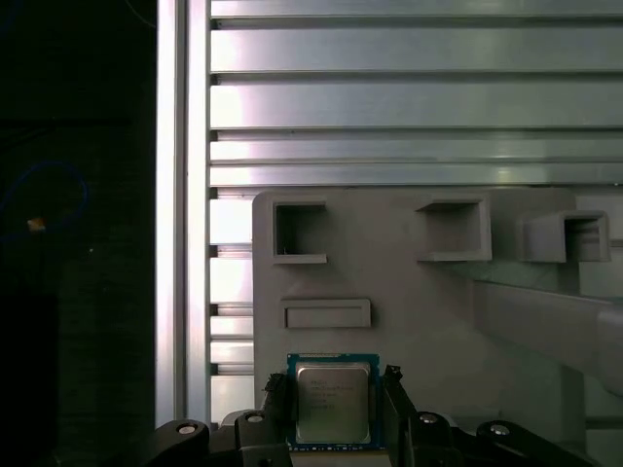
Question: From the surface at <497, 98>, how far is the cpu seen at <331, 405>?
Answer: 23.3 cm

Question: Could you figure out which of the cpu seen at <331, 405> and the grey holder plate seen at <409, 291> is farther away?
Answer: the grey holder plate

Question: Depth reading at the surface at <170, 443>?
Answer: 9.8 cm

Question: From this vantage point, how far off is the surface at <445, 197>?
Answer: 22.5 cm

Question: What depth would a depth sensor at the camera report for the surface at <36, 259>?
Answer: 112.0 cm

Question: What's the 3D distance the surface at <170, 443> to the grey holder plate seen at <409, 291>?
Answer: 18.8 cm

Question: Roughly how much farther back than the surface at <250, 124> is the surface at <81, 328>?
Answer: 84.4 cm

